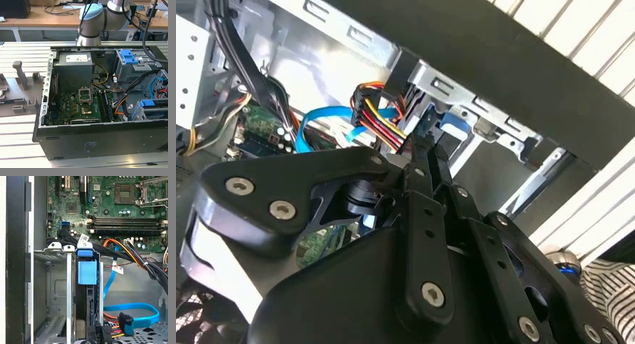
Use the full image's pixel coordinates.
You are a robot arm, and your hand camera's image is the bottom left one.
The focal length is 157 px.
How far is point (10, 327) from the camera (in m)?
0.160
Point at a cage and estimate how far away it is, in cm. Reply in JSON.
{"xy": [58, 295], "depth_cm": 33.3}
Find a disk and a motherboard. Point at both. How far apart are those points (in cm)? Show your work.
Disk: at (86, 275), depth ≈ 17.8 cm
Motherboard: at (121, 203), depth ≈ 31.9 cm
Difference in the image plane ≈ 16.0 cm
Depth difference = 31.9 − 17.8 = 14.1 cm
Distance = √(difference in the image plane² + depth difference²) = √(16.0² + 14.1²) = 21.3 cm
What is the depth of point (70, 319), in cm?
18.3
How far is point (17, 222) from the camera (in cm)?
16.0
